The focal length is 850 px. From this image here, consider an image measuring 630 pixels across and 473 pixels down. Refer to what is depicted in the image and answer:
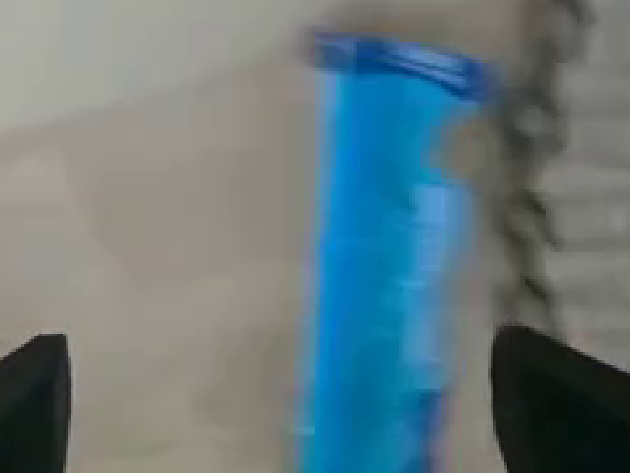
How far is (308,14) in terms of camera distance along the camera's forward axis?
203mm

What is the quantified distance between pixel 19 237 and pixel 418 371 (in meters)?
0.12

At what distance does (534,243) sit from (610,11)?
55 millimetres

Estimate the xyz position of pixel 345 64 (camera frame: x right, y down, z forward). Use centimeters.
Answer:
(0.6, -4.1, 20.5)

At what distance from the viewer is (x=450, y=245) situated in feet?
0.71

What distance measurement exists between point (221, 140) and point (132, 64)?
0.03 meters

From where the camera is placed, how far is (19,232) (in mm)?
237

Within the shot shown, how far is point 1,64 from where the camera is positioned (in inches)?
8.66

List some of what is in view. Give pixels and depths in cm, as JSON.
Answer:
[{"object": "bright blue granola bar", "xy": [384, 295], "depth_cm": 21.8}]

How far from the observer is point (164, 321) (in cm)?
23.8

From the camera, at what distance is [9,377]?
0.09 m

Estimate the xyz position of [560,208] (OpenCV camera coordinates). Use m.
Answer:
(0.056, -0.007, 0.209)

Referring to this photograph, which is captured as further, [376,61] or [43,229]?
[43,229]

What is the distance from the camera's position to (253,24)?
20.6cm

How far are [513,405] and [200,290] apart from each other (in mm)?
140

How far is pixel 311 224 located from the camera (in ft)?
0.72

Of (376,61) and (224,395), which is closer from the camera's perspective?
(376,61)
